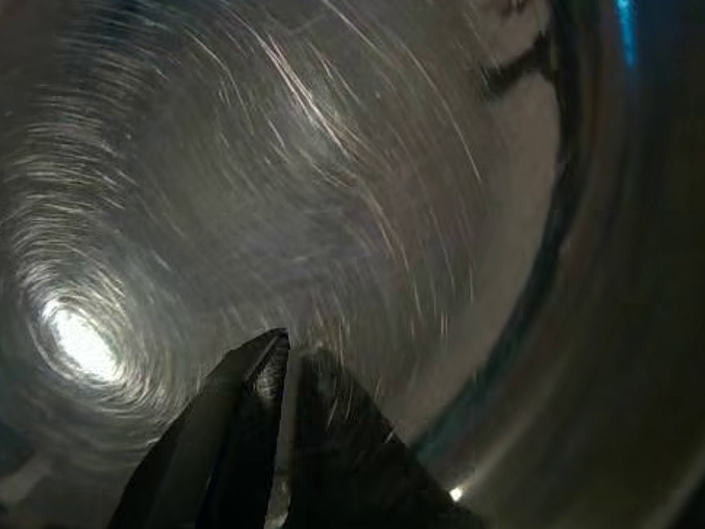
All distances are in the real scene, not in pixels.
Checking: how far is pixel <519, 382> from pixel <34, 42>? 11.5 centimetres
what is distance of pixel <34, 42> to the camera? 11.3 centimetres
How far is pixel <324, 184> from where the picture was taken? 11.7 centimetres
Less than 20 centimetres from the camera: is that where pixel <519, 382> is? yes
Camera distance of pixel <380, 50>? 11.3 centimetres
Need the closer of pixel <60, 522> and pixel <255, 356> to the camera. pixel <255, 356>
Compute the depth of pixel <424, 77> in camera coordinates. 11.3 centimetres
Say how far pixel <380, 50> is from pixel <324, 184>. 2.8 centimetres
